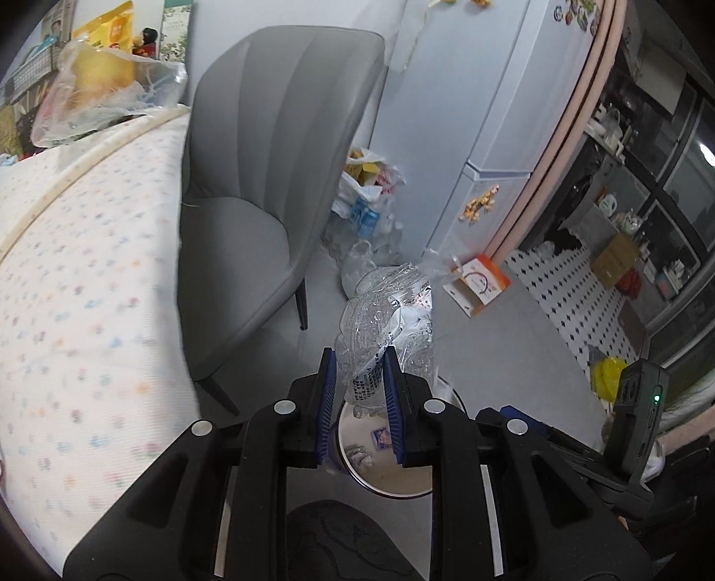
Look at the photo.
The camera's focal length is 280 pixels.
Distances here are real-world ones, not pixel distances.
Point [576, 270] and point [427, 103] are 1.774 metres apart.
Compared with point [279, 394], point [522, 254] is farther from the lens by 0.726 metres.
Out of point [576, 270] and point [465, 360], closest to the camera is point [465, 360].
Between point [582, 377] and point [438, 139], the more distant from the lens is point [582, 377].
Point [427, 103] sits 0.742 metres from the camera.
